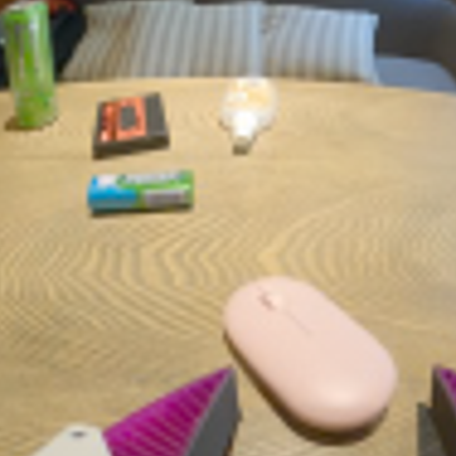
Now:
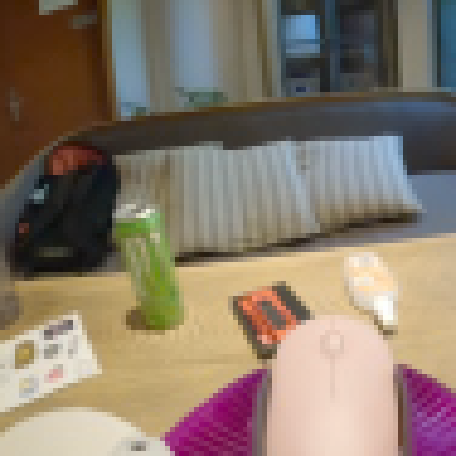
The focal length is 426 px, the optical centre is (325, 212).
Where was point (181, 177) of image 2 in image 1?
[141, 24]
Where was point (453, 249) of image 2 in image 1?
[367, 97]
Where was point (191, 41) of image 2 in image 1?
out of view
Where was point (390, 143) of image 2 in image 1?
[364, 20]
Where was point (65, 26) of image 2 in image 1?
out of view
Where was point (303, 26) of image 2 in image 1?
out of view
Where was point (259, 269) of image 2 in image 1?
[149, 86]
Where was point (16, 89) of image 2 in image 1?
out of view
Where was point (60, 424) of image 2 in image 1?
out of view
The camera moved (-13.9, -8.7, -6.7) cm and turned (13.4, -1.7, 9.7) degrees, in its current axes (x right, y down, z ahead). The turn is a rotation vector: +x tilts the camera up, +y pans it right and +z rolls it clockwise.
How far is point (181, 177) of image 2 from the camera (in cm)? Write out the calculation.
In image 1: (141, 24)
Lens distortion: too large to triangulate
Estimated depth ≈ 128.5 cm
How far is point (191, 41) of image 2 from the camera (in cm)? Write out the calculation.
In image 1: out of view, so can't triangulate
Estimated depth ≈ 256.0 cm
